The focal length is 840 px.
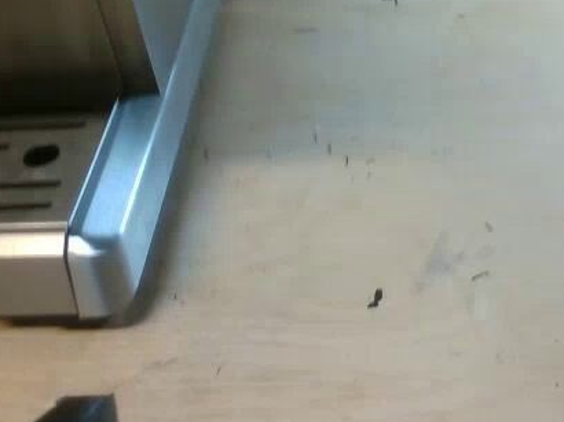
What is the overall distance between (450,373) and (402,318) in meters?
0.040

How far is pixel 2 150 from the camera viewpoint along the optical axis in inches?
18.16

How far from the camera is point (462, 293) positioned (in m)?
0.422

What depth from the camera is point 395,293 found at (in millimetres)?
428

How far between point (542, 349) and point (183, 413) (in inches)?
6.76

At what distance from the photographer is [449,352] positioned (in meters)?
0.397

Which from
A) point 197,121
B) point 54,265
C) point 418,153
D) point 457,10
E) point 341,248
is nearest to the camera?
point 54,265

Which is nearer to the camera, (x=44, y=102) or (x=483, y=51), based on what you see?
(x=44, y=102)

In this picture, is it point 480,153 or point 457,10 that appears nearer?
point 480,153

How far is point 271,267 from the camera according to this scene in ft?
1.486

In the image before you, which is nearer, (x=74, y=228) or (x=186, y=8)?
(x=74, y=228)

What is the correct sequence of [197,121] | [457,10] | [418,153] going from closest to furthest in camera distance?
[418,153], [197,121], [457,10]

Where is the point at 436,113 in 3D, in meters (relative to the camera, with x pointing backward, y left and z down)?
(-0.533, -0.099, -0.063)

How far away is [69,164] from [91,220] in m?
0.045

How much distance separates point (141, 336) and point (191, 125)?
172 millimetres

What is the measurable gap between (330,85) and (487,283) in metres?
0.202

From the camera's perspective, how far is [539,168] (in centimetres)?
48.3

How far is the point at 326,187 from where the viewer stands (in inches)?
19.45

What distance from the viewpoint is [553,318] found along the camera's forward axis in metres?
0.402

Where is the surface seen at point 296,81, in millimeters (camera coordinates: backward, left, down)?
(-576, -10, -88)

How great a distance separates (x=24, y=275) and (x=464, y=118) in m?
0.277

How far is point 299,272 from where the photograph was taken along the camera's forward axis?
1.469 feet

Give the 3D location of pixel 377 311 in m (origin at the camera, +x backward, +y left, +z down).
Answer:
(-0.421, -0.048, 0.051)
